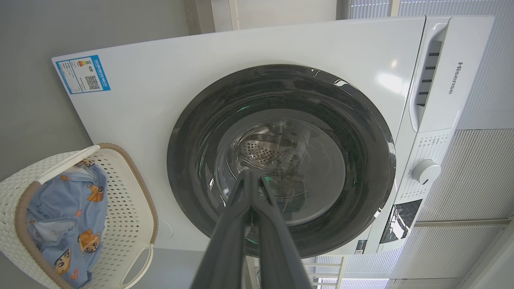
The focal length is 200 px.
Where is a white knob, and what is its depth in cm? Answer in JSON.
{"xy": [425, 171], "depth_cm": 38.9}
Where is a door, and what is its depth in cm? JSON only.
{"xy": [192, 160], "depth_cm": 39.6}
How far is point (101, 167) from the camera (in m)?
0.417
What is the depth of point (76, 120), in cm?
42.0
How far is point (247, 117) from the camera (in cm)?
36.8
